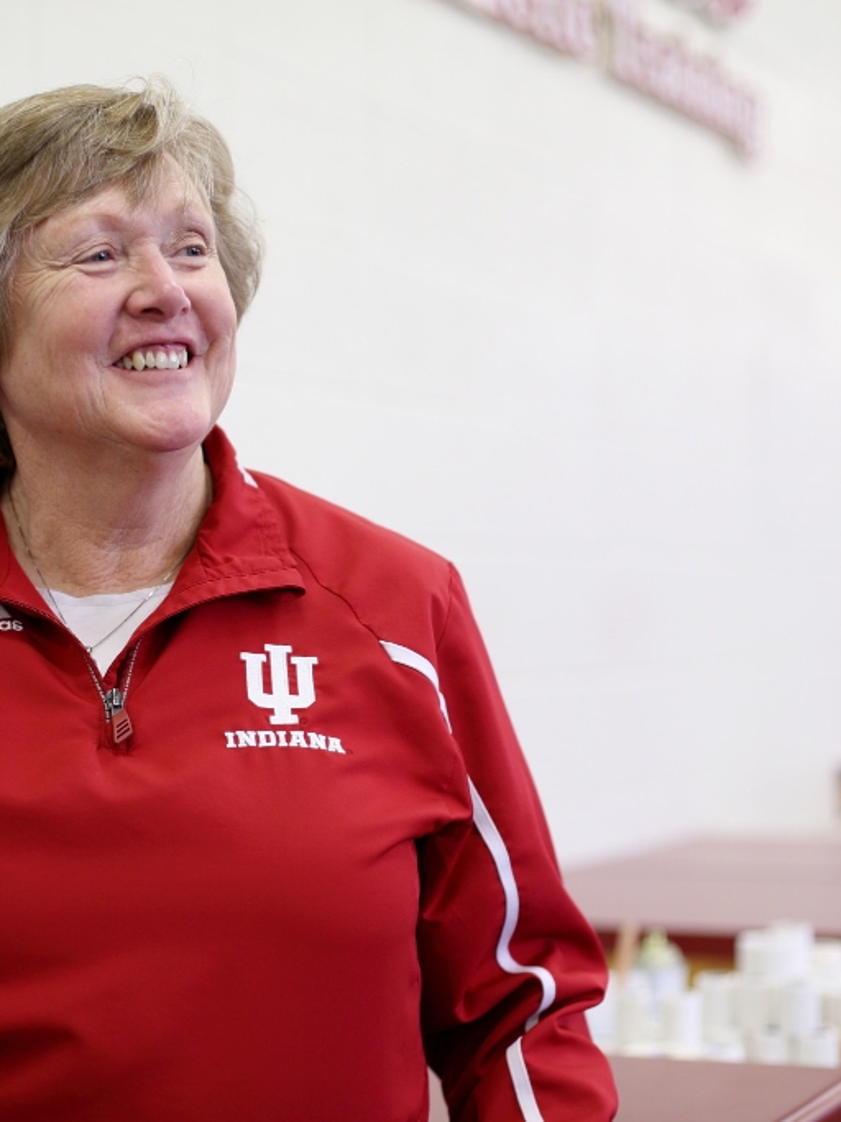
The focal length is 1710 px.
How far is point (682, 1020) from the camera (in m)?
2.189
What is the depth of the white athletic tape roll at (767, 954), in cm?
243.0
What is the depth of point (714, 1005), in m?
2.330
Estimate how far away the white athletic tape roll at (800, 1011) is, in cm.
219.3
